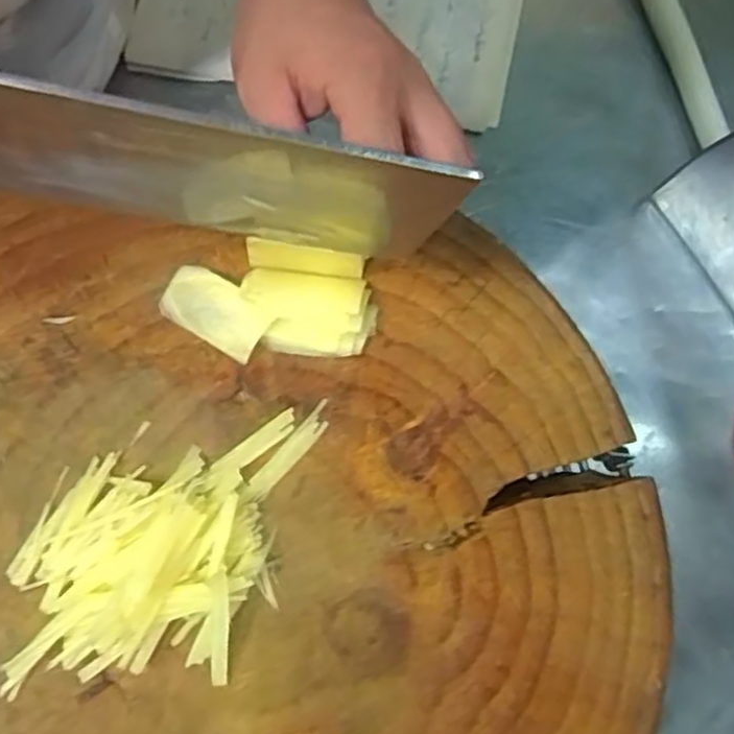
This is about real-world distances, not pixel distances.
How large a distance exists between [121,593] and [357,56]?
0.758 feet

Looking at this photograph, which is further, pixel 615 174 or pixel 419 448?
pixel 615 174

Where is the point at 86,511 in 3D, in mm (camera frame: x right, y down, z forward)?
(-122, 62, 314)

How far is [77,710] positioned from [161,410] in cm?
13.1

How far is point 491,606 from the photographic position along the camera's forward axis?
325 mm

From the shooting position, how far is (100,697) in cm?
30.5

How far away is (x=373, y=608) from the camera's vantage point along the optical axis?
1.056ft

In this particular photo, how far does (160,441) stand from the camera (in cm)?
33.1

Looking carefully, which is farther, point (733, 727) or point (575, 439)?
point (733, 727)

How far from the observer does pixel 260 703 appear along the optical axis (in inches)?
12.14

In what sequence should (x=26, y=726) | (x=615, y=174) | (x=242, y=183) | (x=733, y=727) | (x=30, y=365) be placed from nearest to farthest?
(x=242, y=183) < (x=26, y=726) < (x=30, y=365) < (x=733, y=727) < (x=615, y=174)

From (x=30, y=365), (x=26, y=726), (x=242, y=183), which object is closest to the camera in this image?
(x=242, y=183)

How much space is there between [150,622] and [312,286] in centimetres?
15.8

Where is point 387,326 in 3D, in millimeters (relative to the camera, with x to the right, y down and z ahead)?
(9, -19, 351)

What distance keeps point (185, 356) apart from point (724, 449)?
34.2 centimetres

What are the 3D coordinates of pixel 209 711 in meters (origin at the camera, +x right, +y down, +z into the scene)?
(-0.066, 0.143, 0.305)

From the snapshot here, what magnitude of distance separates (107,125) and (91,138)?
0.50 inches

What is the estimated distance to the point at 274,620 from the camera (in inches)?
12.42

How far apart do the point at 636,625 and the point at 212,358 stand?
21.9cm

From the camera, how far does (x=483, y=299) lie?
35.7cm

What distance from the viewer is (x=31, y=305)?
1.113 ft

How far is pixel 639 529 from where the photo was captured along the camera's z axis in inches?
13.20
